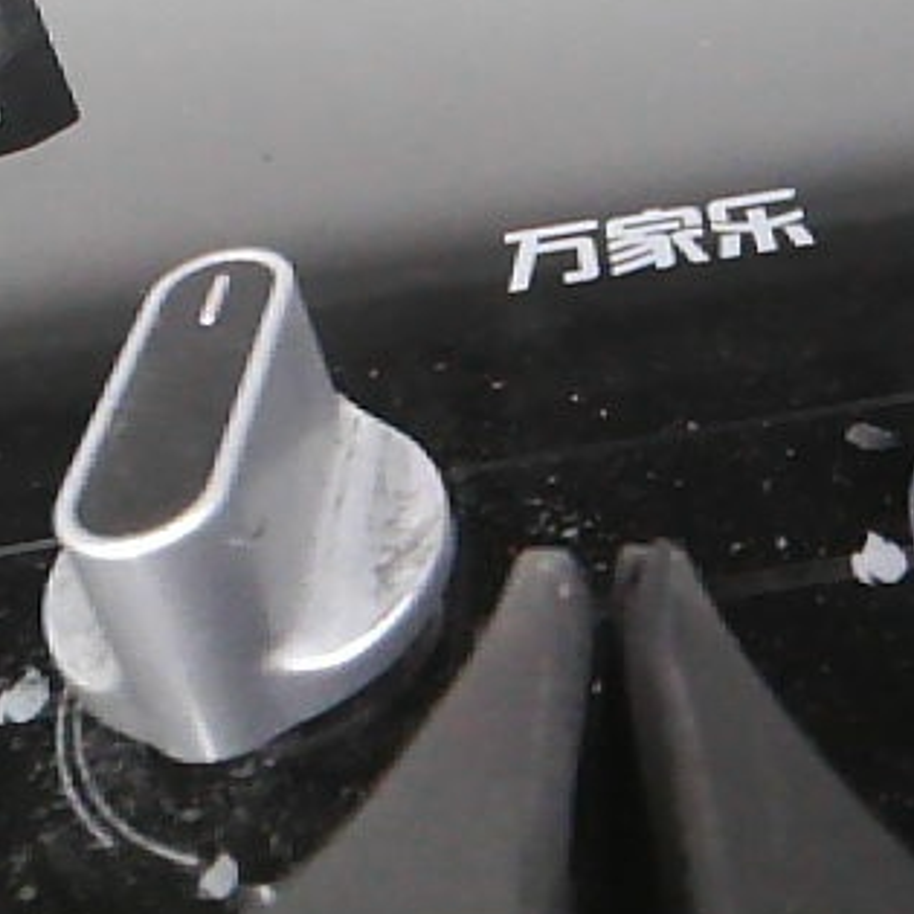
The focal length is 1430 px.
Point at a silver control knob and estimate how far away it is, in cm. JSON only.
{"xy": [256, 535], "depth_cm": 13.6}
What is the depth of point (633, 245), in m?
0.23
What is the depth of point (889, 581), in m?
0.17
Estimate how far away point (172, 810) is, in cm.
15.3
